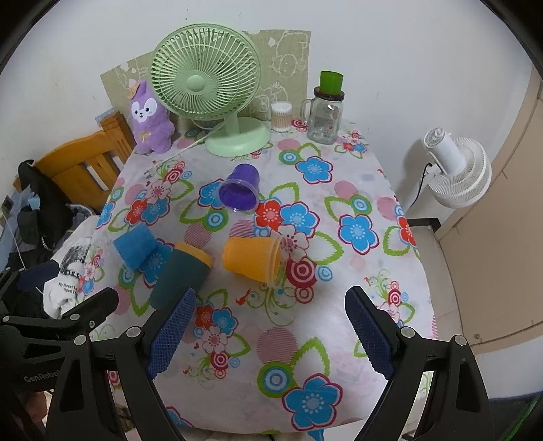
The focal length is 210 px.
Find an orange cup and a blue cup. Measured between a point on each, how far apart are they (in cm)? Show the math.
Orange cup: pixel (253, 258), depth ≈ 27.5 cm
Blue cup: pixel (134, 248), depth ≈ 30.3 cm
Difference in the image plane ≈ 21.0 cm
Depth difference = 30.3 − 27.5 = 2.8 cm
Distance = √(difference in the image plane² + depth difference²) = √(21.0² + 2.8²) = 21.2 cm
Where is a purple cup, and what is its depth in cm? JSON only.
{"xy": [239, 191], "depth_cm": 40.8}
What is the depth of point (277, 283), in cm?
31.9
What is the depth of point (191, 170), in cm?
46.2
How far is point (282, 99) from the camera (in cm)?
51.1
